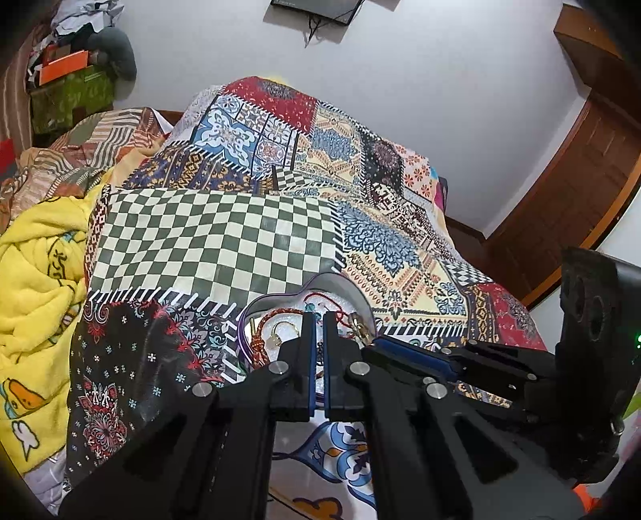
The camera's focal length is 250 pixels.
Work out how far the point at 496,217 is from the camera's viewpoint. The depth is 183.1 centimeters.
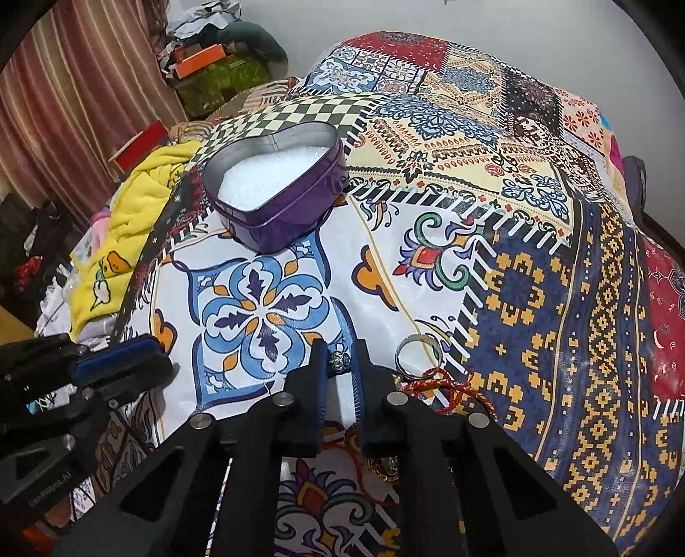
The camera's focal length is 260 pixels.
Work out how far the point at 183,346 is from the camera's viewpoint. The depth is 12.3 centimeters.
